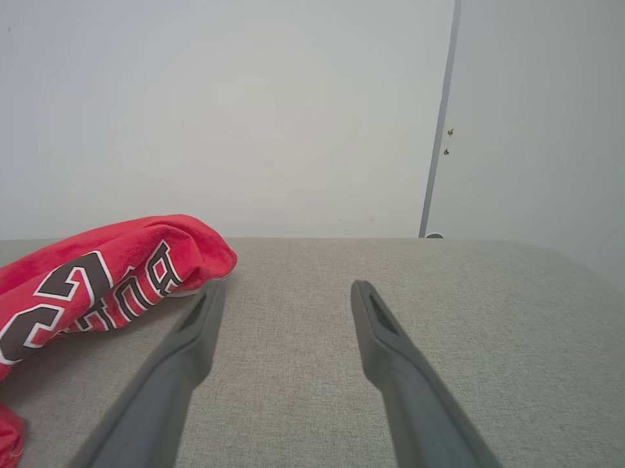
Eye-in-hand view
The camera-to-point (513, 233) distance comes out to seventy-seven centimetres.
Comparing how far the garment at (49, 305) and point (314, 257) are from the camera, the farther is point (314, 257).
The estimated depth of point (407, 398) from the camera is seven centimetres.
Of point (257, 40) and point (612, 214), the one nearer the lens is point (257, 40).
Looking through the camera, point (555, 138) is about sixty-eight centimetres away.
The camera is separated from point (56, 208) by sixty-seven centimetres.
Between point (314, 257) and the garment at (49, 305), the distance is twenty-eight centimetres.
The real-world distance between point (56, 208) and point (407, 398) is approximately eighty-four centimetres.
